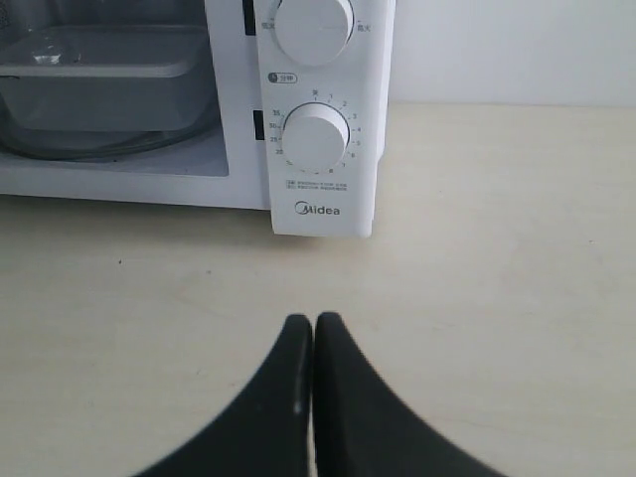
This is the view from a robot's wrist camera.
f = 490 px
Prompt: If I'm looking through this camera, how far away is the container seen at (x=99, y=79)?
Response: around 0.426 meters

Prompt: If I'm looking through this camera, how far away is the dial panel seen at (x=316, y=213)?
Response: around 0.382 meters

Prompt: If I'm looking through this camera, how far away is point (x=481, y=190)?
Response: around 0.484 meters

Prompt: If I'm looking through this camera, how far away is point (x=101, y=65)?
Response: around 0.423 meters

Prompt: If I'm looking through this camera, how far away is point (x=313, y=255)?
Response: around 0.408 meters

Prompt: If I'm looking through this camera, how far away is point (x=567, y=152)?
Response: around 0.543 meters

